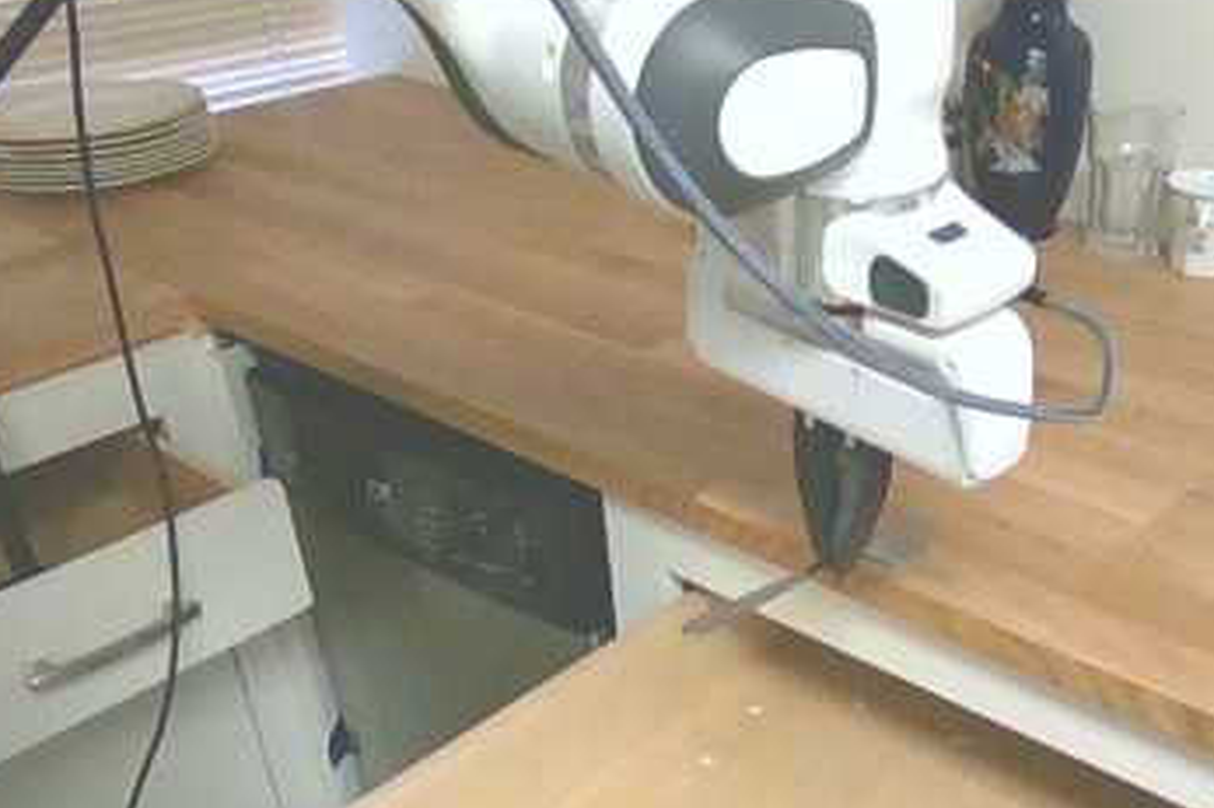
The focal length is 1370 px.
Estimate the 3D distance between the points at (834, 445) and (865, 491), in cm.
2.8
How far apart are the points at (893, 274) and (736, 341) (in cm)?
13.7
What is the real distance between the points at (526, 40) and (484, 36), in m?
0.028
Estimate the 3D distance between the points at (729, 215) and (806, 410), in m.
0.172
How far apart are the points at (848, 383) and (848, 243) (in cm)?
8.2
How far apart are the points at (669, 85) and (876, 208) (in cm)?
12.6
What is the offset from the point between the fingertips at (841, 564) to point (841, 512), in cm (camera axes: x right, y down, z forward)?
-0.1, -2.7, -3.5
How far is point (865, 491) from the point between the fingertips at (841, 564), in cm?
6.0
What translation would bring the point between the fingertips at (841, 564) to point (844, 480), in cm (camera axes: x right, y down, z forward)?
0.0, -4.2, -4.7
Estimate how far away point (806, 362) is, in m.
0.657
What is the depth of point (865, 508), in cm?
69.6
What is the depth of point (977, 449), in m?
0.597
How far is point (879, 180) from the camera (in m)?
0.572
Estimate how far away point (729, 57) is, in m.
0.480
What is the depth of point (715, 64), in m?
0.479
